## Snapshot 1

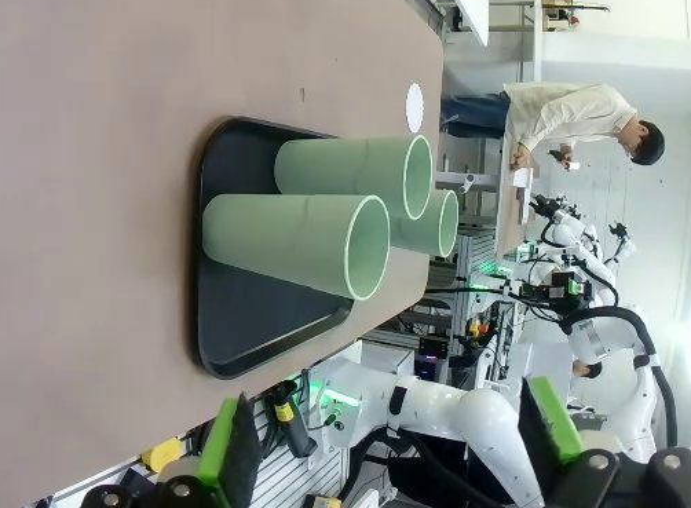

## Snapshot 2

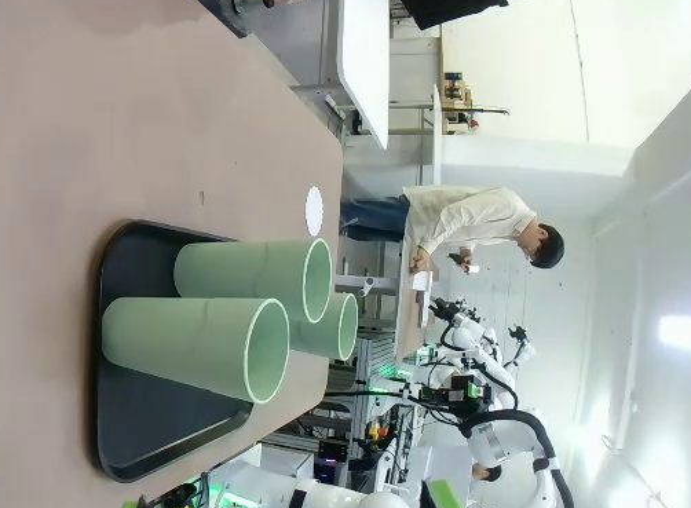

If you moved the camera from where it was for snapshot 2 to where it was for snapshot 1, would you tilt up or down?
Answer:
down
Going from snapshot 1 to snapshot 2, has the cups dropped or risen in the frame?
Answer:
dropped
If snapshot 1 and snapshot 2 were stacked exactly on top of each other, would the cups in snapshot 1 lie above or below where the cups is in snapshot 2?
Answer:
above
